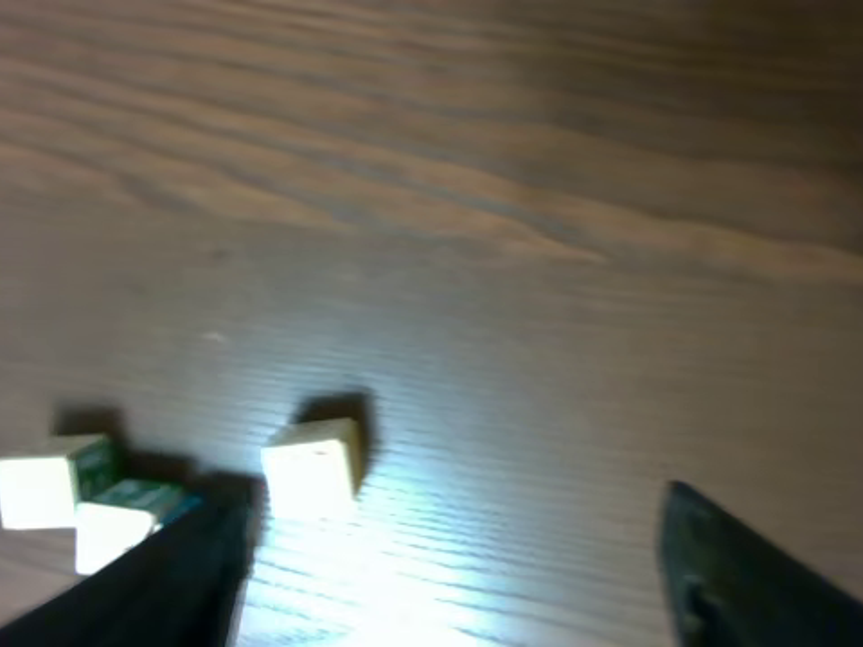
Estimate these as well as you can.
**How far the fingers are from the block @ column 62, row 473, in centimeters?**
21 centimetres

